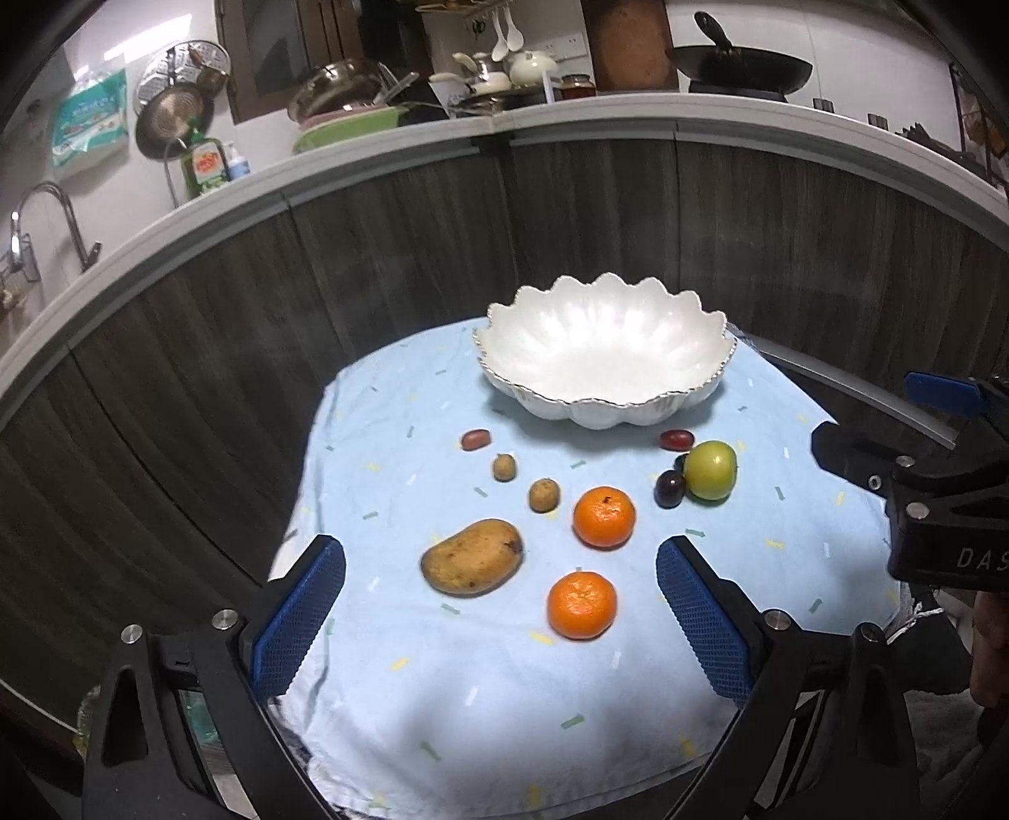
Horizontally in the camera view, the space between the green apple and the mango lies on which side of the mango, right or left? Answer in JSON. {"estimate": "right"}
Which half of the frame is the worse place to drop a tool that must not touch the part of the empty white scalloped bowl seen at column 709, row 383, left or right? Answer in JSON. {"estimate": "right"}
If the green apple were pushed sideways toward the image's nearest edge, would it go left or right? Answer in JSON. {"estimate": "right"}
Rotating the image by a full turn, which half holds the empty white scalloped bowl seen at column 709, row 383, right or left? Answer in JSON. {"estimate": "right"}
